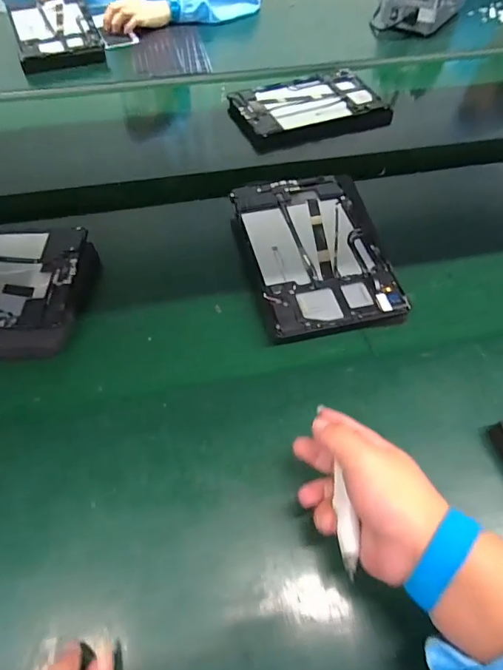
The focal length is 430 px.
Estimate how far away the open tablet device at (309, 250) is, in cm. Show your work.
Edges: (293, 180), (342, 331)
Physical span ≈ 19.2 cm
Span in the image = √((342 − 293)² + (331 − 180)²) = 159 px
Distance from the camera = focal length × physical span ÷ span in the image = 430 × 19.2 ÷ 159 = 51.9 cm
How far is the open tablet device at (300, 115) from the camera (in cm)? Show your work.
Edges: (237, 126), (380, 97)
Physical span ≈ 25.2 cm
Span in the image = √((380 − 237)² + (126 − 97)²) = 146 px
Distance from the camera = focal length × physical span ÷ span in the image = 430 × 25.2 ÷ 146 = 74.2 cm
